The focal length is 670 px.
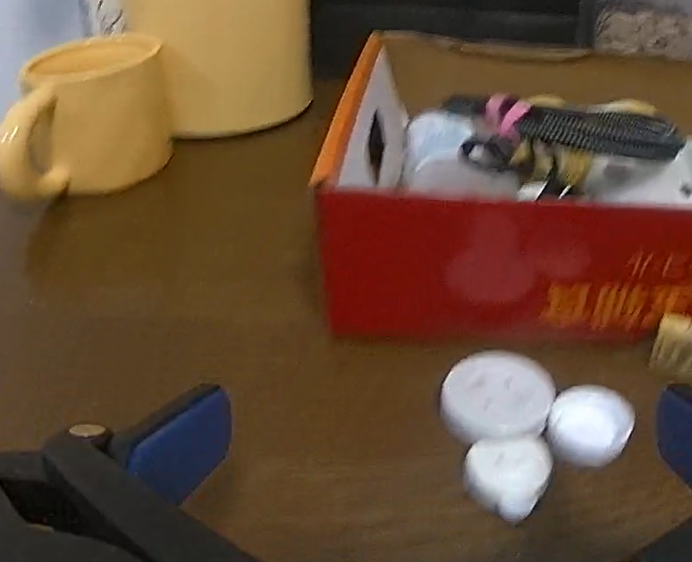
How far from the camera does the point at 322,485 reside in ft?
0.71

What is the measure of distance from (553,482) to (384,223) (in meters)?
0.11

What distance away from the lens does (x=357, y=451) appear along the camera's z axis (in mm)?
228

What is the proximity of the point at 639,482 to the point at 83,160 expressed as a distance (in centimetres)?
34.3

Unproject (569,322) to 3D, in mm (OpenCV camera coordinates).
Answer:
(89, 17, 256)

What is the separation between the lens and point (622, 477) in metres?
0.21

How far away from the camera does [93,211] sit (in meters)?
0.38

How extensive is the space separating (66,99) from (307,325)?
20.4 cm

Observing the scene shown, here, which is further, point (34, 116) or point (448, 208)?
point (34, 116)

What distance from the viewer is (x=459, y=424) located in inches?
8.93

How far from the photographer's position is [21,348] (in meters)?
0.28

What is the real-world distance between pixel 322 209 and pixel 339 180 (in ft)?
0.07

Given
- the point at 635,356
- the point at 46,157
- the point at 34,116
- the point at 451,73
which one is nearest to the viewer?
the point at 635,356

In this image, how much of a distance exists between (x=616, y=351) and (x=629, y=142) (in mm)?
88

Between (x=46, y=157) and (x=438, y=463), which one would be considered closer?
(x=438, y=463)

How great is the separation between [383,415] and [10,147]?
9.69 inches

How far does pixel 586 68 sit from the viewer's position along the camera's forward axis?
41.1 cm

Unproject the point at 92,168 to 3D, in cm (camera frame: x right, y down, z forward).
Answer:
(-15.7, -6.5, 38.5)

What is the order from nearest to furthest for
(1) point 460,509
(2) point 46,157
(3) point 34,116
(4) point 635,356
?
(1) point 460,509 → (4) point 635,356 → (3) point 34,116 → (2) point 46,157

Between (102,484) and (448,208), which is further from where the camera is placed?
(448,208)

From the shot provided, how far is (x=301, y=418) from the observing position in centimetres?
24.2

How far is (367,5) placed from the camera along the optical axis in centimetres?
54.4

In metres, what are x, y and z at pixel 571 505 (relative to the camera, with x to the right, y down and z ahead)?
(0.071, 0.075, 0.202)
